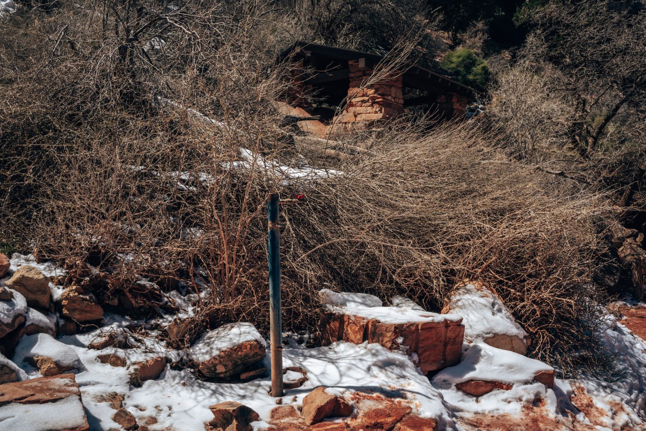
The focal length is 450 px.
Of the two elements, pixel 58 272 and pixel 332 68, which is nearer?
pixel 58 272

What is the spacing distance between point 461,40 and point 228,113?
18.0m

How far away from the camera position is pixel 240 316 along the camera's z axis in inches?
149

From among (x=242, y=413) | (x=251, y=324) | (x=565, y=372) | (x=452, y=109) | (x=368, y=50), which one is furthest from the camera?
(x=368, y=50)

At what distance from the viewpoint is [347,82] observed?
10312 millimetres

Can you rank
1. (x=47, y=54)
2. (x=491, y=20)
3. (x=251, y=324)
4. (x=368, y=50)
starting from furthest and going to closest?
(x=491, y=20) → (x=368, y=50) → (x=47, y=54) → (x=251, y=324)

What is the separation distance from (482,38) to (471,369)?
1827 centimetres

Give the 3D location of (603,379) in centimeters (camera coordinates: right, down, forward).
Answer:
(270, 158, 437)

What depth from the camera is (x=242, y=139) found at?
13.8 feet

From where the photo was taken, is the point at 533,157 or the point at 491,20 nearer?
the point at 533,157

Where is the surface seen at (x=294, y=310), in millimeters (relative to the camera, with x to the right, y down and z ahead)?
(-257, 853, 4098)

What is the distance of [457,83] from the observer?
32.4 ft

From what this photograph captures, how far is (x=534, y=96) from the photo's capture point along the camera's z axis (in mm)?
10562

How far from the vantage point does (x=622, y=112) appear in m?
11.8

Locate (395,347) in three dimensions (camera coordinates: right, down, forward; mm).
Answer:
(561, 1013, 3490)

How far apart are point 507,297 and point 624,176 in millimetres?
7538

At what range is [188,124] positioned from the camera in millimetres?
4906

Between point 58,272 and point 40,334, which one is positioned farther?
point 58,272

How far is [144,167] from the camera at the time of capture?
4.56 m

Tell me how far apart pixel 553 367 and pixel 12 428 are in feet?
14.2

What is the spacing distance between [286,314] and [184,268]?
995mm

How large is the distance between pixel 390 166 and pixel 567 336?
8.41 feet

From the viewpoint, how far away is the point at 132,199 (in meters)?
4.19
